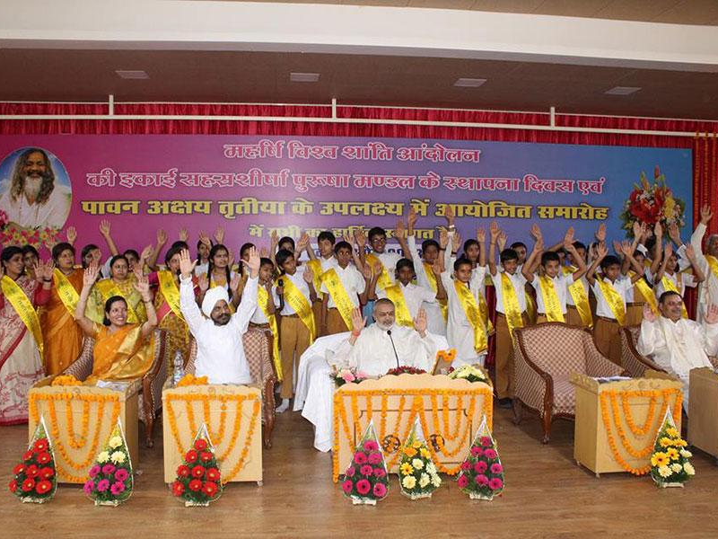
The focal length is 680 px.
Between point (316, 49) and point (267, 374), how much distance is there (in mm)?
2560

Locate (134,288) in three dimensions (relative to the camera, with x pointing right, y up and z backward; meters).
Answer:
(-1.96, -0.17, -5.87)

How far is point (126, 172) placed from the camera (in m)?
7.29

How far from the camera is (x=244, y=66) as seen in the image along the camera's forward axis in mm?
5884

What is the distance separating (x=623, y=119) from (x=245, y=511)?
263 inches

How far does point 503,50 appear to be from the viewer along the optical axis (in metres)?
5.40

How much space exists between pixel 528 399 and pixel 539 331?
1.87 ft

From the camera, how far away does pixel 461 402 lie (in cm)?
416

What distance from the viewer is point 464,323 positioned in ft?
20.2

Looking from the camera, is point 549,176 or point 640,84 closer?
point 640,84

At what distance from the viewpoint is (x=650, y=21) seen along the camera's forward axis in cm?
562

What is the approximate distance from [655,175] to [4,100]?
7.41m

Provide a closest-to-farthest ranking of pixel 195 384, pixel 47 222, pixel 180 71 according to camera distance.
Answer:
pixel 195 384 < pixel 180 71 < pixel 47 222

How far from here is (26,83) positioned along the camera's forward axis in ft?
21.4

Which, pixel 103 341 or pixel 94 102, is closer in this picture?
pixel 103 341

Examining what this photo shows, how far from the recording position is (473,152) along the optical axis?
768 cm

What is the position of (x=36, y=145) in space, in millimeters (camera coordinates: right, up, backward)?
(-3466, 1335, -7221)

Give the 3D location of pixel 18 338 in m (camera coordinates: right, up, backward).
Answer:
(-2.78, -0.56, -5.49)

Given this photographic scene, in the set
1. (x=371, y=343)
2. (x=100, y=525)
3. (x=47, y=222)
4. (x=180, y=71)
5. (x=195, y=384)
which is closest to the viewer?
(x=100, y=525)

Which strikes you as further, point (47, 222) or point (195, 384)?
point (47, 222)

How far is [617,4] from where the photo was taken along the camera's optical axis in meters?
5.17

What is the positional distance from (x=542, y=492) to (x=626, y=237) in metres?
4.88

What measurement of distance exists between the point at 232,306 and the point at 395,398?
205cm
